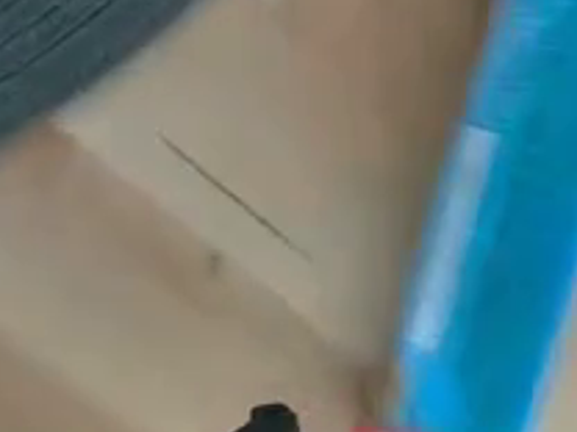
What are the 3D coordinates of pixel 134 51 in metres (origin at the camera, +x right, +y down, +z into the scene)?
(-0.030, -0.033, 0.192)

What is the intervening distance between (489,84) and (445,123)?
2.0 centimetres

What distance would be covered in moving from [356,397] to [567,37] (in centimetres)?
9.1

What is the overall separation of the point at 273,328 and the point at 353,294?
20 mm

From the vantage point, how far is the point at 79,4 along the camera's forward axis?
7.53 inches

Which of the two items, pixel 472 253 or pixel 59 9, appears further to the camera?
pixel 59 9

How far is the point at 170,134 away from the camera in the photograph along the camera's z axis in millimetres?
195

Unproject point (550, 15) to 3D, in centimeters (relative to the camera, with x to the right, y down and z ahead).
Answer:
(4.8, -3.7, 16.4)

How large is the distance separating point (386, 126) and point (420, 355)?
48 mm

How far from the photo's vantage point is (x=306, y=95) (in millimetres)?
190

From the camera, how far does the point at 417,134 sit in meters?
0.189

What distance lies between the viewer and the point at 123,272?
20.3cm

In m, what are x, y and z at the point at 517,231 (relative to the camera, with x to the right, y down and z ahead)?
(0.044, 0.003, 0.169)

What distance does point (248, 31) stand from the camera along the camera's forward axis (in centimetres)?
18.9

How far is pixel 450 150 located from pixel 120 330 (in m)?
0.083

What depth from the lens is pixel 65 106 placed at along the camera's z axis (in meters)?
0.196

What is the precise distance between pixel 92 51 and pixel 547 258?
0.327ft

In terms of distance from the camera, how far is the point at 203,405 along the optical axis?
0.684 feet

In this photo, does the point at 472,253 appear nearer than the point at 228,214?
Yes

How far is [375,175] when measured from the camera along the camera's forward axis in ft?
0.628

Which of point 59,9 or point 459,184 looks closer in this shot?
point 459,184
